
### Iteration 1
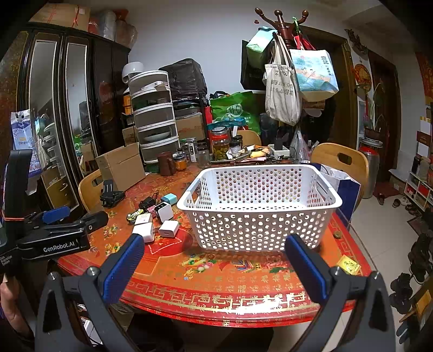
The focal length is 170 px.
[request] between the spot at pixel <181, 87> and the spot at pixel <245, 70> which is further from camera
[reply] The spot at pixel <181, 87> sits farther back.
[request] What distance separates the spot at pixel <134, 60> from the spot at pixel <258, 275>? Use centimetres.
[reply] About 211.4 centimeters.
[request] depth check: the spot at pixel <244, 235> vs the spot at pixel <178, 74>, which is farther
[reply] It would be the spot at pixel <178, 74>.
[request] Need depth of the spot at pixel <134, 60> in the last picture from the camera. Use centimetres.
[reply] The depth is 130.1 centimeters.
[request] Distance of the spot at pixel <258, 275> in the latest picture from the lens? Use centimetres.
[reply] Looks like 28.5 centimeters.

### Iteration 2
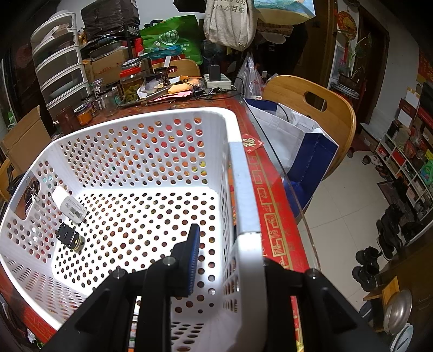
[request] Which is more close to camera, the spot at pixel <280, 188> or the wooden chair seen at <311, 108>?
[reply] It's the spot at pixel <280, 188>.

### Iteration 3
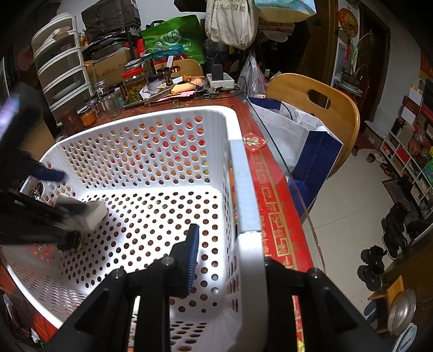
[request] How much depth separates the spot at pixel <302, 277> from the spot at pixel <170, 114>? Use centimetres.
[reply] 10.4 centimeters behind.
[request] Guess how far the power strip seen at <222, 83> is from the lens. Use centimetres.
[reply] It's roughly 56.2 centimeters from the lens.
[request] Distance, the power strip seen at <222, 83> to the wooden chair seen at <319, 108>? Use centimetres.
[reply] Looks like 37.3 centimeters.
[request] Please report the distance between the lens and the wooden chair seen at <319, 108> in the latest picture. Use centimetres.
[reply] 43.0 centimeters.
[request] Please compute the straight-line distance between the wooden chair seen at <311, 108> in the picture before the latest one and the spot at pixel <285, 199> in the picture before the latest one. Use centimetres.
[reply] Looks like 41.9 centimeters.
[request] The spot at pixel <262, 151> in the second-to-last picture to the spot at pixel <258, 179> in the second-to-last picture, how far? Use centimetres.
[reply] 8.3 centimeters or so.
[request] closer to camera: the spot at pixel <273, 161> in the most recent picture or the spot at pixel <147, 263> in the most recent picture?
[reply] The spot at pixel <147, 263> in the most recent picture is in front.
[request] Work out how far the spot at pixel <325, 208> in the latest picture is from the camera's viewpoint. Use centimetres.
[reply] About 108.9 centimeters.
